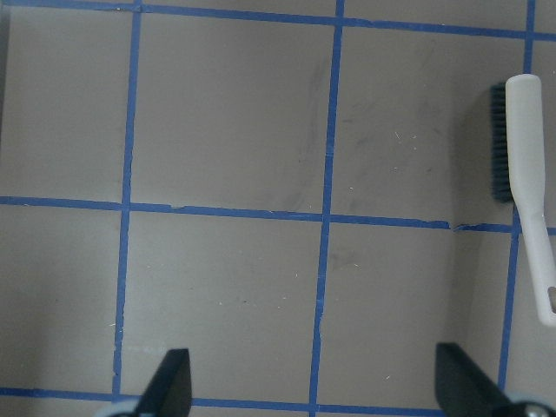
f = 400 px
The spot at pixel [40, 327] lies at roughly 491mm from the camera.
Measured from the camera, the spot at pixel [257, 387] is 499mm away.
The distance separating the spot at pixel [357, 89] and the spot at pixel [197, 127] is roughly 197mm.
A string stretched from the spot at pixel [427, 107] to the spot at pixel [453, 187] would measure 102mm.
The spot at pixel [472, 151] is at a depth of 490mm.
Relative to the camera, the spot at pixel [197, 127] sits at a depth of 482mm.
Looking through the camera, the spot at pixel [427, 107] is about 486mm away.
